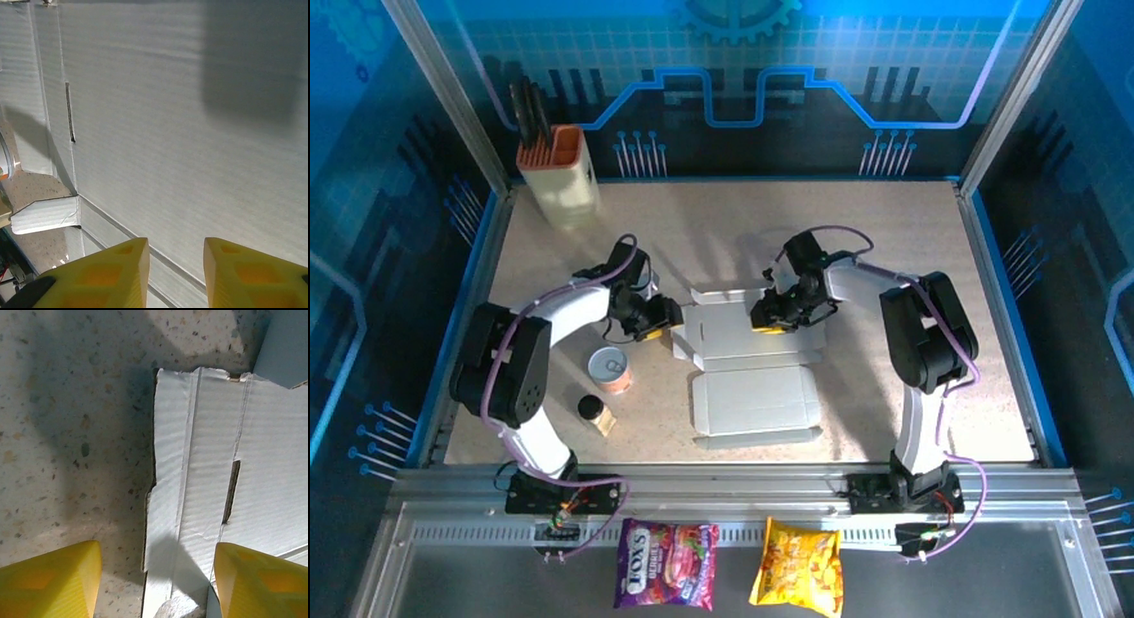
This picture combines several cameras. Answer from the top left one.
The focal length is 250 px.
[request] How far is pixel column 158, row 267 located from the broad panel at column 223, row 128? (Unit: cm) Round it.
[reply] Roughly 10 centimetres in a straight line.
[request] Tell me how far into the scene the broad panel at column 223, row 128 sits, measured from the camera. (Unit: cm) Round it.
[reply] Roughly 10 centimetres from the viewpoint.
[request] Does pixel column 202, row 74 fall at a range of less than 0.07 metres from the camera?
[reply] nope
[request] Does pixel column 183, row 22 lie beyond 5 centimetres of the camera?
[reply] yep
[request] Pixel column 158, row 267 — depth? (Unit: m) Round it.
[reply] About 0.16 metres.
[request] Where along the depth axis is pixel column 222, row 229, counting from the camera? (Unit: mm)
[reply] Estimated at 111 millimetres.
